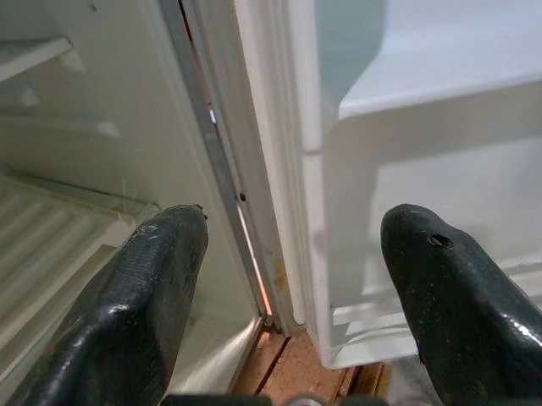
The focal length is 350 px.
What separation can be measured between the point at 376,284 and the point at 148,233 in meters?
0.40

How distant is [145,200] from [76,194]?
3.65 inches

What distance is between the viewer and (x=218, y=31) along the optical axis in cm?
22.9

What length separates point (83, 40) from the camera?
0.831ft

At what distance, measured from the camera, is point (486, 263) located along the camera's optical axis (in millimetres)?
67

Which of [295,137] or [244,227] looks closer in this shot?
[295,137]

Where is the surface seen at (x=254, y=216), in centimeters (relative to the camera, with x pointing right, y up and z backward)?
(-2.0, -1.6, -34.7)

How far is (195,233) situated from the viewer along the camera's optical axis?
0.290 feet

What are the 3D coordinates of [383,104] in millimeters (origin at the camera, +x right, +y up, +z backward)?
(58, 52, -185)

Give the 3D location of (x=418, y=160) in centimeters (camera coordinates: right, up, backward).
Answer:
(12.7, 3.6, -30.3)

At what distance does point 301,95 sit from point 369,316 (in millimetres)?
263

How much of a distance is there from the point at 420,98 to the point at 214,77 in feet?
0.47

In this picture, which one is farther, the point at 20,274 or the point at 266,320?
the point at 266,320

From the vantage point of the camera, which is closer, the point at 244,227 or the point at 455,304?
the point at 455,304

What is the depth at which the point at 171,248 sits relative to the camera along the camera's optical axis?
71 millimetres

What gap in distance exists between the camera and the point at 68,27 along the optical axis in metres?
0.25

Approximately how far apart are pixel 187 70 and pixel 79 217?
202 mm

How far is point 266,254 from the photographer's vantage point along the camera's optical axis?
38.6cm

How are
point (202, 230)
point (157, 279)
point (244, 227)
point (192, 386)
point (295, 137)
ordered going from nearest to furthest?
point (157, 279) < point (202, 230) < point (295, 137) < point (244, 227) < point (192, 386)

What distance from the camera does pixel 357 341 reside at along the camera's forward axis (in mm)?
383

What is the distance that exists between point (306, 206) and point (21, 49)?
25.8 cm

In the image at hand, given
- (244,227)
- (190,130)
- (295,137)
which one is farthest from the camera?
(244,227)

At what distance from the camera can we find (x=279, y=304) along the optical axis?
46.4cm
